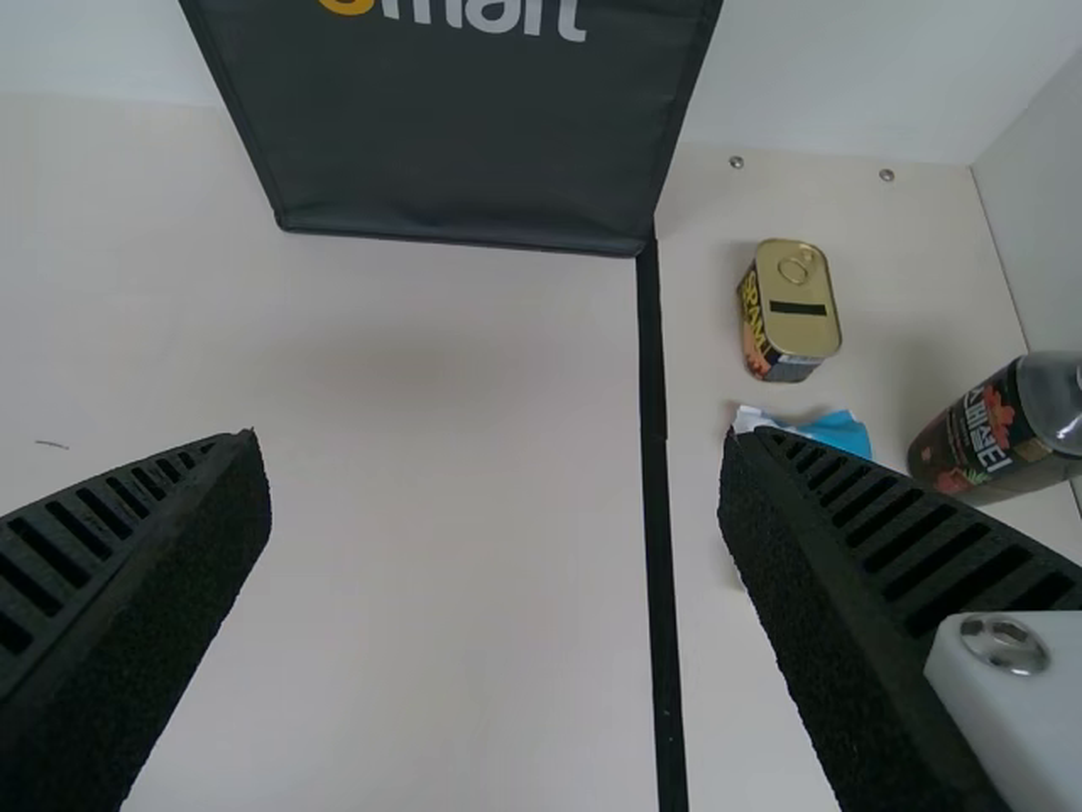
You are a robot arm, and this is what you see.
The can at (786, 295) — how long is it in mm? The longest measurement of the can at (786, 295) is around 105 millimetres.
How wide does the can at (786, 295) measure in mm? The width of the can at (786, 295) is 63 millimetres.
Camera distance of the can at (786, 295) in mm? The camera is separated from the can at (786, 295) by 476 millimetres.
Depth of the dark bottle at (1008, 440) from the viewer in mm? The image puts the dark bottle at (1008, 440) at a depth of 382 millimetres.
